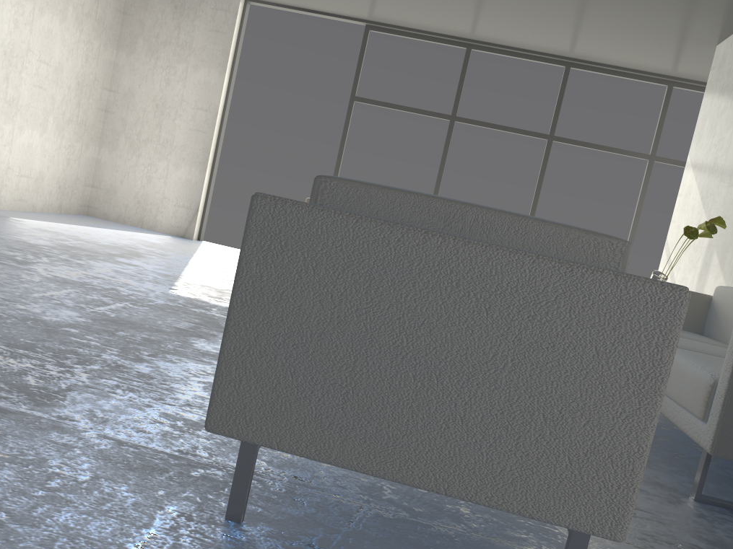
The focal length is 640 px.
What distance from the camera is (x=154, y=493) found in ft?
3.95

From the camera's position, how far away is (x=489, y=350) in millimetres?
1069

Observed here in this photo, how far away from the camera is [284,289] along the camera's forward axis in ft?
3.64

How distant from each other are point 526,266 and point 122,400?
1120mm

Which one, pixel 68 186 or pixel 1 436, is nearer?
pixel 1 436

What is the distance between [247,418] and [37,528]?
1.19 feet

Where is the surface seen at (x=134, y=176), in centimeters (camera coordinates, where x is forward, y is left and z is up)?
(658, 238, 101)

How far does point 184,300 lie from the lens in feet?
10.5

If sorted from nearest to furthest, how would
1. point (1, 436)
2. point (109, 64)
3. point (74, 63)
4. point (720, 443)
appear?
1. point (1, 436)
2. point (720, 443)
3. point (74, 63)
4. point (109, 64)

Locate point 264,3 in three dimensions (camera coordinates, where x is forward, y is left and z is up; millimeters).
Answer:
(6422, 1021, 2716)

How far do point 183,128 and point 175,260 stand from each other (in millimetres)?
2364

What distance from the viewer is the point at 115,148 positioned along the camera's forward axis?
6595 millimetres

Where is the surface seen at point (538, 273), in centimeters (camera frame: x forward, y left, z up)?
(105, -28, 0)

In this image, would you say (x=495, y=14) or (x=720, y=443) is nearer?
(x=720, y=443)

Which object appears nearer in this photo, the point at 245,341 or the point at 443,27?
the point at 245,341

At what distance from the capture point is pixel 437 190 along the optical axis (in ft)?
20.8

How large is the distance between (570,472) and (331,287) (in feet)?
1.66

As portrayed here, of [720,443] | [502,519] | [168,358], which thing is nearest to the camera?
[502,519]

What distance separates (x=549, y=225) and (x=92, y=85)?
6.24 m

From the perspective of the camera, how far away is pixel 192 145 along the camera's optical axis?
6.49 metres

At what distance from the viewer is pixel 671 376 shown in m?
2.14

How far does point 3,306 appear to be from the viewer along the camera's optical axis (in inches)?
91.1

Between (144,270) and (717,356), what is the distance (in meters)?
3.06
